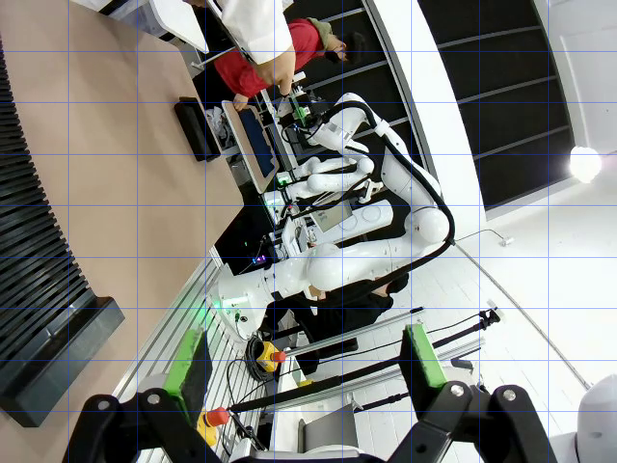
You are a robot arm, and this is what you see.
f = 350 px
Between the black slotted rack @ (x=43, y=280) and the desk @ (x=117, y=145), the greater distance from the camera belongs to the desk.
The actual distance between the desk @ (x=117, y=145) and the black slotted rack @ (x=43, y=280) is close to 0.32 m.
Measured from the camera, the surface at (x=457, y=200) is 4.72 m away.
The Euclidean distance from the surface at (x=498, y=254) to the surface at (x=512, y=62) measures 2.88 m.
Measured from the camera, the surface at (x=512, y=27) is 3.91 m away.
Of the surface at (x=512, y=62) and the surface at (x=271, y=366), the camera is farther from the surface at (x=512, y=62).
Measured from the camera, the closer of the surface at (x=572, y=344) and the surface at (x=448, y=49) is the surface at (x=572, y=344).
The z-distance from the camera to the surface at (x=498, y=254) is 4.10 m.
